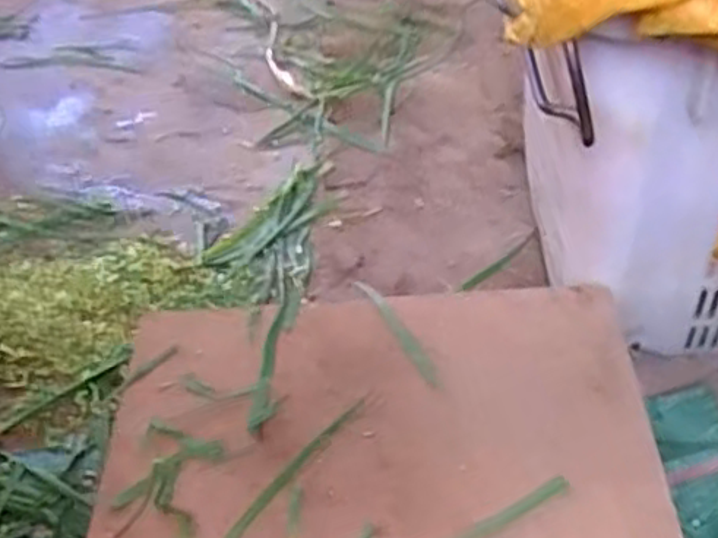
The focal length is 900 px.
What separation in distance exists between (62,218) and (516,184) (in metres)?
0.523

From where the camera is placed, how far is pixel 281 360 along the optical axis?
672 millimetres

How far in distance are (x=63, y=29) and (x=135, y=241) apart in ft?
2.240

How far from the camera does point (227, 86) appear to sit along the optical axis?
1262mm

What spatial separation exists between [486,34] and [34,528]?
86.5 centimetres

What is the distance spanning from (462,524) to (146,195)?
651 millimetres

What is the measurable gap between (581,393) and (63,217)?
68.3cm

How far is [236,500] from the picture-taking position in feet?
1.902

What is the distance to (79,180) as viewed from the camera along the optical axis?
1.104 m

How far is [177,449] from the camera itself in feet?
2.001

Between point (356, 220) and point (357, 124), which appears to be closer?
point (356, 220)

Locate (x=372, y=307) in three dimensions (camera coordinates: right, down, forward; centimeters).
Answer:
(1.1, 3.1, 70.9)

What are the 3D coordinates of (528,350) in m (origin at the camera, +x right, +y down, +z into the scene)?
(0.125, 0.060, 0.657)

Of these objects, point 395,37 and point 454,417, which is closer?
point 454,417

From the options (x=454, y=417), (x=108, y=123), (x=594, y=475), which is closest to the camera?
(x=594, y=475)

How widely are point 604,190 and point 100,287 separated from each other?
517 millimetres

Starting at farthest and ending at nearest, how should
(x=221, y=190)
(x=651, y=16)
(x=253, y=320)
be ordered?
(x=221, y=190)
(x=253, y=320)
(x=651, y=16)

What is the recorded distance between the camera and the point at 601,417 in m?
0.602

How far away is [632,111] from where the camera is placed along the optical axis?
1.995 feet

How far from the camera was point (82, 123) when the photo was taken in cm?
124.6

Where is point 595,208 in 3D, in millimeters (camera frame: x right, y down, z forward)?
(181, -46, 690)

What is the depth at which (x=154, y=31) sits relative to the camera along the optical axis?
146.9 centimetres

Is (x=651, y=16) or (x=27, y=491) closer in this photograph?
(x=651, y=16)
